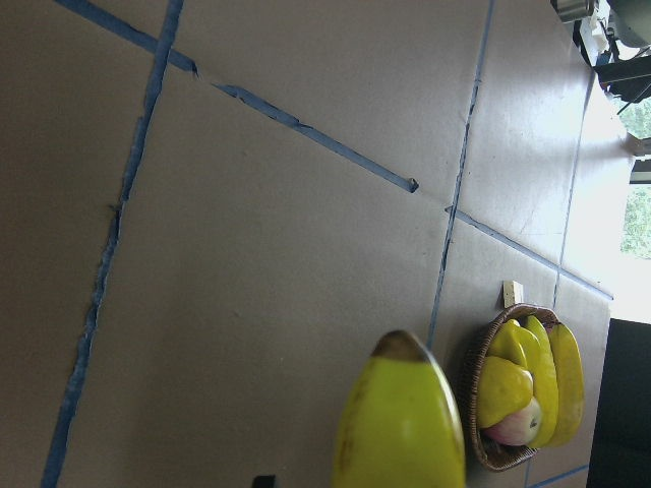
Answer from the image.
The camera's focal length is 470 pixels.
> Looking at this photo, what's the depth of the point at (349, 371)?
47.3 cm
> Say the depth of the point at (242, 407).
38.2 cm
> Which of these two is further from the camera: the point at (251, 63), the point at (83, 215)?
the point at (251, 63)
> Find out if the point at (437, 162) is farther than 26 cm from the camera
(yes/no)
yes
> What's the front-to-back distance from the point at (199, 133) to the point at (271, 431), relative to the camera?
6.8 cm
